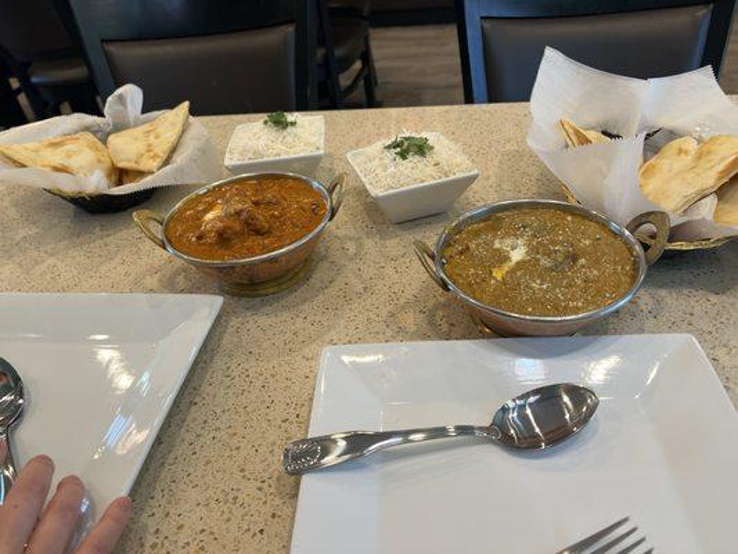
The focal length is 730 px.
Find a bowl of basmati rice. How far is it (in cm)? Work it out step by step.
Pixel: (413, 175)
Opposite edges: (353, 169), (478, 176)
Apparent size = sqrt((478 - 353)**2 + (176 - 169)**2) = 125 px
Real size ~ 11.3 cm
Distance = focal length * real size / apparent size = 730 * 11.3 / 125 = 66.0 cm
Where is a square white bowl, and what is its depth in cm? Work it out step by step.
Pixel: (417, 194)
Opposite edges: (367, 191), (461, 194)
Apparent size = sqrt((461 - 367)**2 + (194 - 191)**2) = 94 px
Real size ~ 8.5 cm
Distance = focal length * real size / apparent size = 730 * 8.5 / 94 = 66.0 cm
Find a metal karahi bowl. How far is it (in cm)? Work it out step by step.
Pixel: (542, 322)
Opposite edges: (434, 280), (661, 252)
Apparent size = sqrt((661 - 434)**2 + (280 - 252)**2) = 229 px
Real size ~ 16.3 cm
Distance = focal length * real size / apparent size = 730 * 16.3 / 229 = 52.0 cm
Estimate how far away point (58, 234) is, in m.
0.728
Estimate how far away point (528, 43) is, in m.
0.918
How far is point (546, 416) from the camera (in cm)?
49.0
